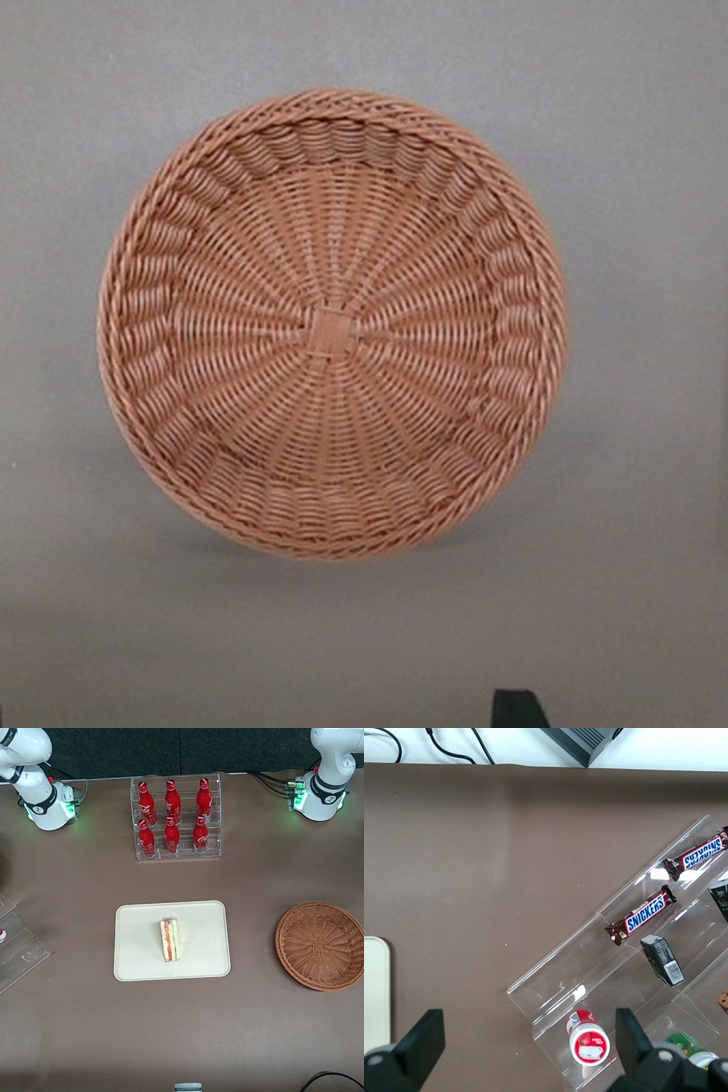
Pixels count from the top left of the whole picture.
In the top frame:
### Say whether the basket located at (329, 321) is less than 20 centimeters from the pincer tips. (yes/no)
No.

